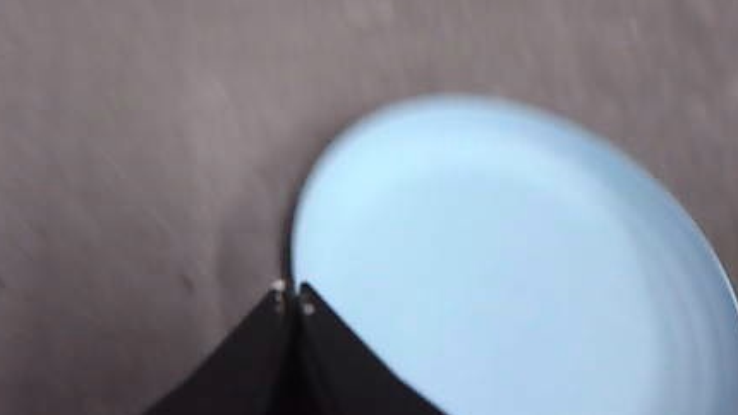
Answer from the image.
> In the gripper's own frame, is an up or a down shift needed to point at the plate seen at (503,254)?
down
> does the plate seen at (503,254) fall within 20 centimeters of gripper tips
no
